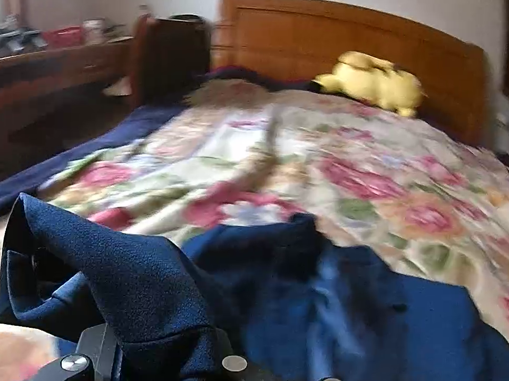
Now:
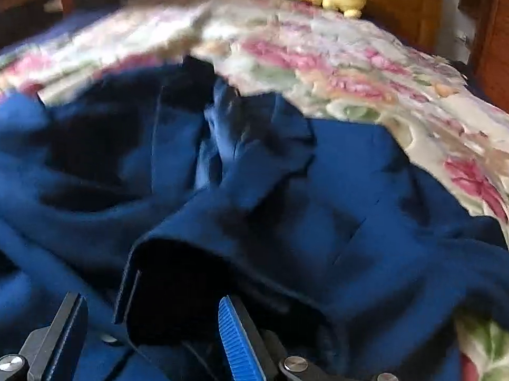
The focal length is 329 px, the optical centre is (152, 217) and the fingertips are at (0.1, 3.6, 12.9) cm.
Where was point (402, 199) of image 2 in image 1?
[476, 372]
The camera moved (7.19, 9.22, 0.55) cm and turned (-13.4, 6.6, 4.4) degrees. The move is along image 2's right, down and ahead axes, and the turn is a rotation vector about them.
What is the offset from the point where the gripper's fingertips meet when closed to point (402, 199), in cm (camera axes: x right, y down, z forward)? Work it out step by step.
Match in image 1: (476, 372)
Lens distortion: too large to triangulate
Depth by eye: about 21.9 cm
Right of the camera: about 21.3 cm
Down from the camera: about -1.5 cm
Offset = (right, down, depth) - fingertips = (21.3, -1.5, 21.9) - (0.1, 3.6, 12.9) = (21.2, -5.1, 9.0) cm
Between the fingers? no
